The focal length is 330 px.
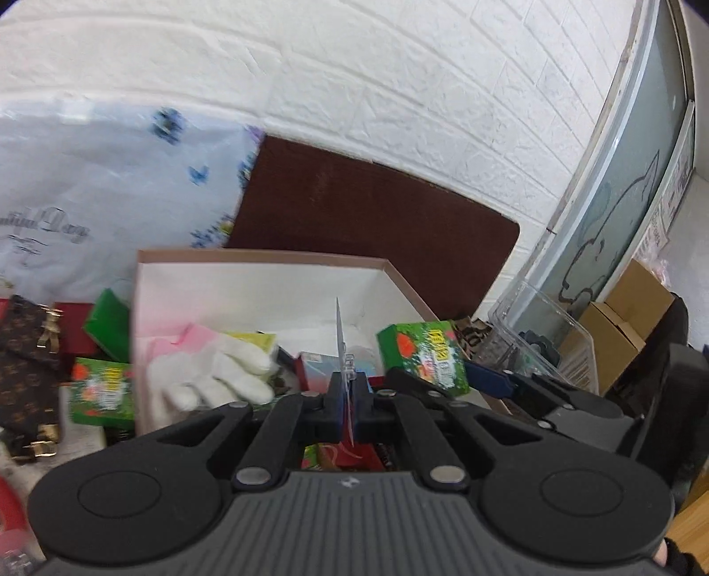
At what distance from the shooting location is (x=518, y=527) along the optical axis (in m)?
0.040

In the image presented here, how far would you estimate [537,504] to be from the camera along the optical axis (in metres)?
0.045

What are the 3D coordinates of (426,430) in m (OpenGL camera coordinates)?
(0.020, -0.034, -0.079)

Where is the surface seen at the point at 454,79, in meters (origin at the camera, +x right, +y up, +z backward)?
(0.139, 0.291, -0.347)

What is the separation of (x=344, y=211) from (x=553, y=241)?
609mm

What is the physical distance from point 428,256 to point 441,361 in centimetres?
29.0

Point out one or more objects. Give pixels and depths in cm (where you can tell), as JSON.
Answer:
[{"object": "green packet", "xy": [101, 390], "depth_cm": 21.5}, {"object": "white glove", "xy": [212, 376], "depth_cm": 24.8}, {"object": "thin clear plastic card", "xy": [340, 337]}, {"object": "printed plastic bag", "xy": [89, 199], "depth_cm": 22.6}, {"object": "cardboard box", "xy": [403, 287], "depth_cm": 39.7}, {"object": "brown patterned pouch", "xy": [26, 376]}]

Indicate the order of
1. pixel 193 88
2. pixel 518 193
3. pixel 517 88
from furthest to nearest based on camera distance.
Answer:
pixel 518 193, pixel 517 88, pixel 193 88

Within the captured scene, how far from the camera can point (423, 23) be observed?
0.279m

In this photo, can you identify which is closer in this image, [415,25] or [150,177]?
[150,177]

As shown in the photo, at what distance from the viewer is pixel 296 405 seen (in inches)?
3.76

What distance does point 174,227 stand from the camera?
28.6 cm

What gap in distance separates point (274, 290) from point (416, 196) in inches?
8.31

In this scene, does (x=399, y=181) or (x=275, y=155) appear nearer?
(x=275, y=155)

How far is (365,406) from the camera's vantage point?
106mm

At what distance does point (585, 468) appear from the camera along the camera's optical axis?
0.051 m

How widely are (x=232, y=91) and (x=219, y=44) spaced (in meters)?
0.054

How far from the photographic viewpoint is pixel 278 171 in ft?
1.003
